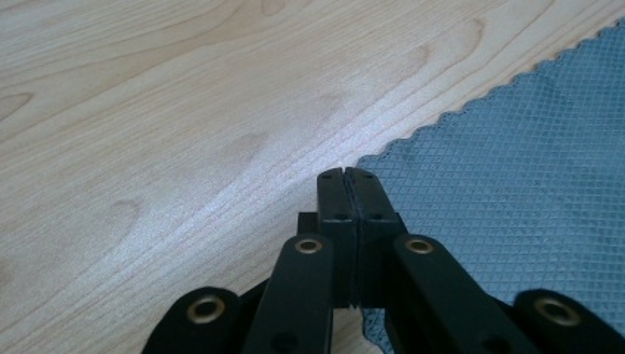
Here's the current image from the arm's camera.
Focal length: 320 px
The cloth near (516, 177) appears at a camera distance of 10.1 centimetres.
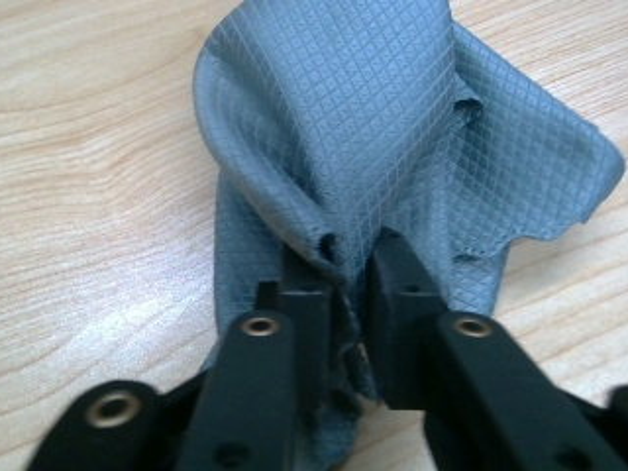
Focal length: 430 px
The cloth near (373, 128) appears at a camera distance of 9.0 centimetres.
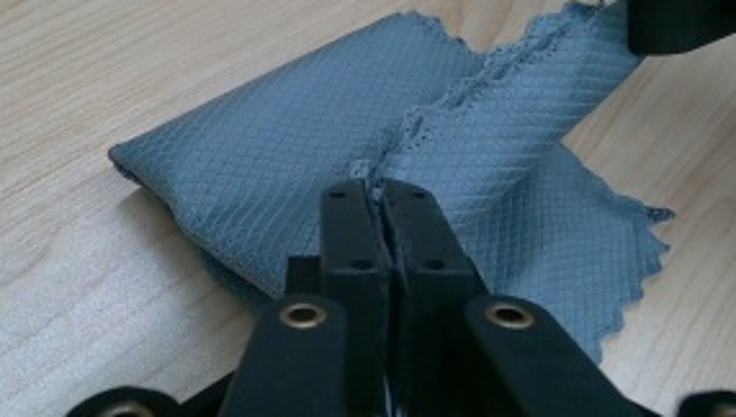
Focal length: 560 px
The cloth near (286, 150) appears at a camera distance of 14.1 centimetres.
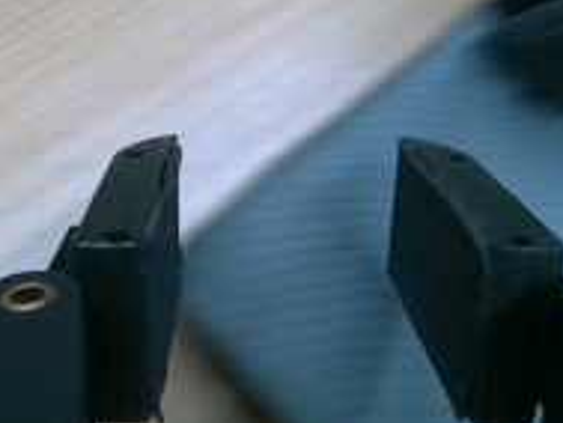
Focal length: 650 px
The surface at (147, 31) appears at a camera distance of 14.1 centimetres.
